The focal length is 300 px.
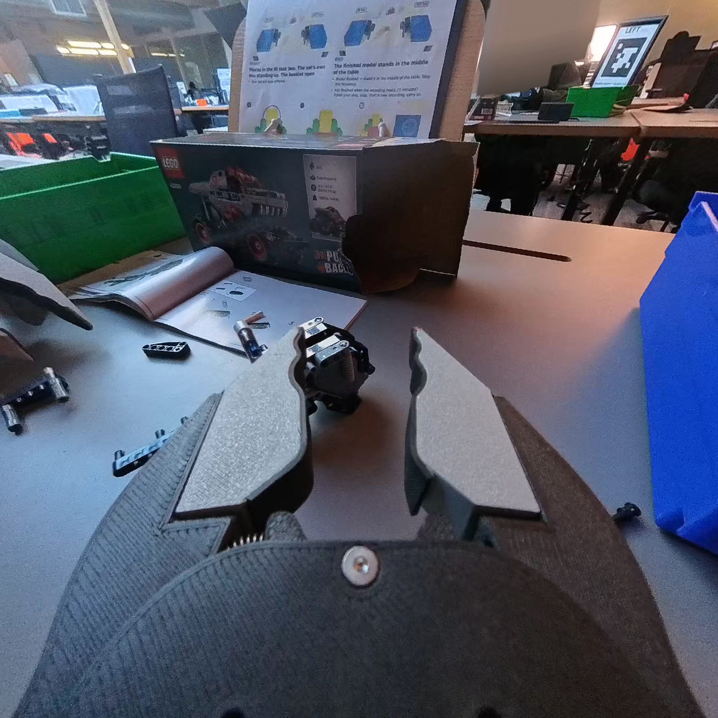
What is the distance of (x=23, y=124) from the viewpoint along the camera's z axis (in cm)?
309.7

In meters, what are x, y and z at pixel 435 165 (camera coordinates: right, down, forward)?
(0.072, -0.181, 0.281)

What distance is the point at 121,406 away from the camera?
238 millimetres

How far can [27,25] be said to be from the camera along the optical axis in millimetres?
4322

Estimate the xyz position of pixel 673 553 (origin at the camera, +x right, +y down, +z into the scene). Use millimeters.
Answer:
(162, 100, 155)

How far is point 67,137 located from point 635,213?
519.9 centimetres

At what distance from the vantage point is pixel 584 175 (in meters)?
1.452

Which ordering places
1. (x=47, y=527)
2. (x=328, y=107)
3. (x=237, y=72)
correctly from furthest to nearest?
(x=237, y=72) → (x=328, y=107) → (x=47, y=527)

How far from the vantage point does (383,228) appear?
12.41 inches

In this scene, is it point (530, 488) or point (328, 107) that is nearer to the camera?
point (530, 488)

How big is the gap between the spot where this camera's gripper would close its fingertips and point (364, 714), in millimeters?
130

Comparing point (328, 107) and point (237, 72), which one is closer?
point (328, 107)

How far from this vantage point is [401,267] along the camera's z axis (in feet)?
1.164

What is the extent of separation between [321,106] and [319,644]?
51.5cm

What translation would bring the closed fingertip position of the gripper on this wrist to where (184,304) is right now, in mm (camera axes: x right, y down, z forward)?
(-194, -46, 183)

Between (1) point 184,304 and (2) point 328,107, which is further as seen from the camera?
(2) point 328,107

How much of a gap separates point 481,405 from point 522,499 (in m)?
0.030

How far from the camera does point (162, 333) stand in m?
0.307

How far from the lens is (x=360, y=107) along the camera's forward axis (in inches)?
14.94

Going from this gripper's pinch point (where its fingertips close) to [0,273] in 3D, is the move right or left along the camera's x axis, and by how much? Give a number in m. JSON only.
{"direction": "left", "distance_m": 0.309}

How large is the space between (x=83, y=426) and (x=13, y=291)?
160mm

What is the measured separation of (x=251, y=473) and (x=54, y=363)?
1.086 feet

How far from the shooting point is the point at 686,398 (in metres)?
0.169

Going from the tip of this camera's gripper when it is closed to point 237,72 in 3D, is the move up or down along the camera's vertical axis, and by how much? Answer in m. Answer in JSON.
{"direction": "up", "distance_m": 0.392}

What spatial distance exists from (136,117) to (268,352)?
1929mm

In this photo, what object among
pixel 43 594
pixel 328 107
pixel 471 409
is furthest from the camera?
pixel 328 107

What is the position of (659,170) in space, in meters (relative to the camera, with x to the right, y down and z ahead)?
(1.514, -0.948, 1.516)
